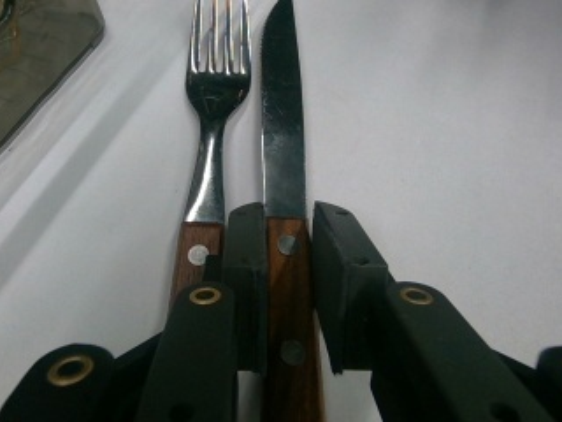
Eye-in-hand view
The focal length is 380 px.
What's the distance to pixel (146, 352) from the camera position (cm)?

6.5 cm.

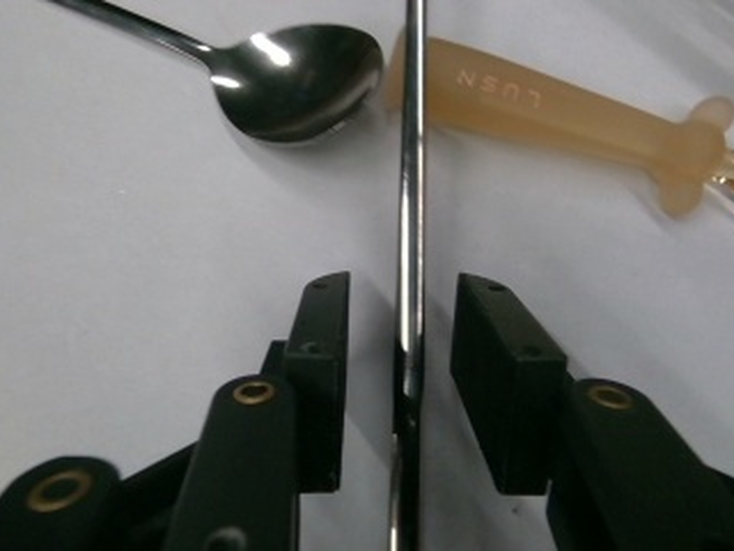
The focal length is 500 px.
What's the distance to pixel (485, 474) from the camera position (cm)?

10.3 cm.

